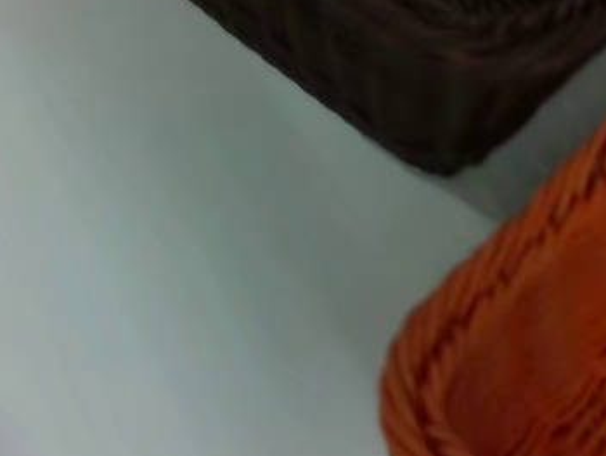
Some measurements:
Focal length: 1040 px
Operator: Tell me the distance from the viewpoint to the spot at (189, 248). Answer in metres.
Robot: About 0.335m from the camera.
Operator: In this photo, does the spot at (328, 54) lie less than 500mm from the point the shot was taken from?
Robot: Yes.
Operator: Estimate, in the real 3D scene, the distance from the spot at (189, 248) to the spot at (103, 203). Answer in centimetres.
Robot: It's about 3.2cm.
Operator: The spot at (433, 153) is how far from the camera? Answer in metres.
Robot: That's 0.333m.
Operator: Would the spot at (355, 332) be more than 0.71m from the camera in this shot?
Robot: No.
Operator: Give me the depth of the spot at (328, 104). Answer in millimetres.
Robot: It's 354mm away.
